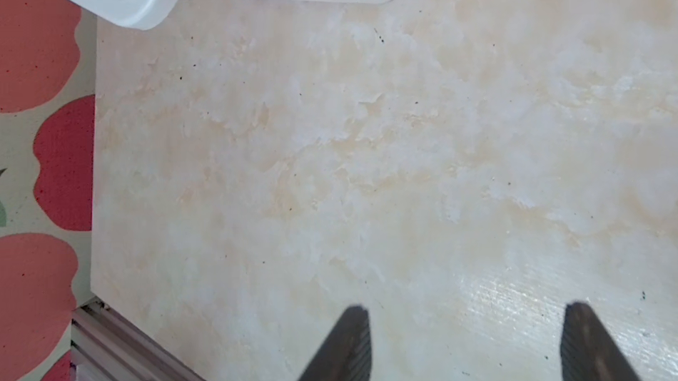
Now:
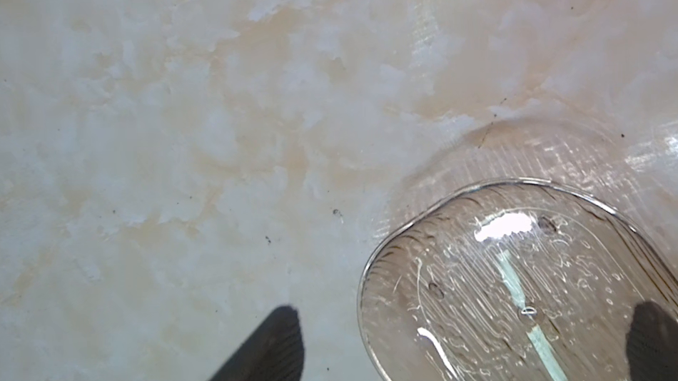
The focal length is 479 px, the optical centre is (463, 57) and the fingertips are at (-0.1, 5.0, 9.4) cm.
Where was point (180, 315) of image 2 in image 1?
[503, 295]
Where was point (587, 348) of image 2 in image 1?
out of view
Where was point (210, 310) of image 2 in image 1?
[537, 311]
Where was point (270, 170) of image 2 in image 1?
out of view
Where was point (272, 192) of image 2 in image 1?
out of view
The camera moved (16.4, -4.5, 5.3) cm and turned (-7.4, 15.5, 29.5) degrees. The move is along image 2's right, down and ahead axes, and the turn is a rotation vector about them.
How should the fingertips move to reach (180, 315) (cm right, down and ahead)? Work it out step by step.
In image 1: (503, 295)
Lens distortion: small
Corrected for the turn = (503, 295) rotated by (7.4, -15.5, -29.5) degrees = (470, 206)
Parallax in x = 470 - 180 = 290 px
Pixels from centre = 470 - 463 = 7 px
Depth = (focal length × move right - pixels from centre × move ahead) / parallax = (479 × 16.4 - 7 × 5.3) / 290 = (7855.6 - 37.1) / 290 = 7818.5 / 290 = 27.0 cm
Right of the camera ≈ -16.0 cm
Down from the camera ≈ 13.6 cm
Offset = (right, down, depth) - fingertips = (-16.0, 13.6, 27.0) - (-0.1, 5.0, 9.4) = (-15.9, 8.6, 17.6) cm
Would closing now pinch that exact spot? no
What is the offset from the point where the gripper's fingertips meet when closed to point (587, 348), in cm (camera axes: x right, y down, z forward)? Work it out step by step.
In image 1: out of view, so can't triangulate
Estimated depth ≈ 22.1 cm
Right of the camera ≈ 5.7 cm
Down from the camera ≈ 12.6 cm
Offset = (right, down, depth) - fingertips = (5.7, 12.6, 22.1) - (-0.1, 5.0, 9.4) = (5.8, 7.6, 12.7) cm
Would closing now pinch that exact spot? no
